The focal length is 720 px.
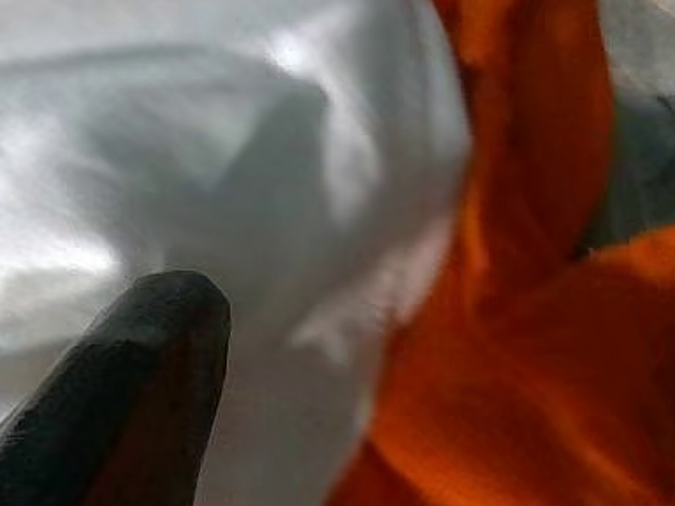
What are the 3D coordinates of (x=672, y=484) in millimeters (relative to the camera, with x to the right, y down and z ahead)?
(47, 33, 95)

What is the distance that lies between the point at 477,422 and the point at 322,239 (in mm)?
40

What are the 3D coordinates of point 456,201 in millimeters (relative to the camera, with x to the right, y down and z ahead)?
(23, -10, 135)

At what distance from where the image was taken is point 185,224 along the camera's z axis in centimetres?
11.0

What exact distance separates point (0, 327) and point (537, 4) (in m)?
0.128

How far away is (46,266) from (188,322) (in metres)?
0.026

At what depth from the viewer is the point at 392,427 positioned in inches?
4.78

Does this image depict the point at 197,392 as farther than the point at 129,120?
No

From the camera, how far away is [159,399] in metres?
0.074

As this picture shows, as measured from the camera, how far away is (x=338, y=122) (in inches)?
4.84

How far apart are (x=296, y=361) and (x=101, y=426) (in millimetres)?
55

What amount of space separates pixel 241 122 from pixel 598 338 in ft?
0.220

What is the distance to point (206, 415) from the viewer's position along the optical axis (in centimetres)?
9.1

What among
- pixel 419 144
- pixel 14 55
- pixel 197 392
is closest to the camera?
pixel 197 392

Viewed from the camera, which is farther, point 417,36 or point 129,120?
point 417,36

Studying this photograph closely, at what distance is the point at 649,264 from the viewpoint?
106mm

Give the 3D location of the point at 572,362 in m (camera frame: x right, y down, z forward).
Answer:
(0.037, 0.017, 0.110)

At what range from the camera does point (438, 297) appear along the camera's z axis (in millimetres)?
131

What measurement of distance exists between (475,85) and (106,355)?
0.347 feet

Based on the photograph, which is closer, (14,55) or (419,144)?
(14,55)

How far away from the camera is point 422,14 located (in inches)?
5.38

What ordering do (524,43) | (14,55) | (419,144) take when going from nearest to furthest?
(14,55) → (419,144) → (524,43)

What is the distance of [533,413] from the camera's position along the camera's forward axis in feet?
0.362
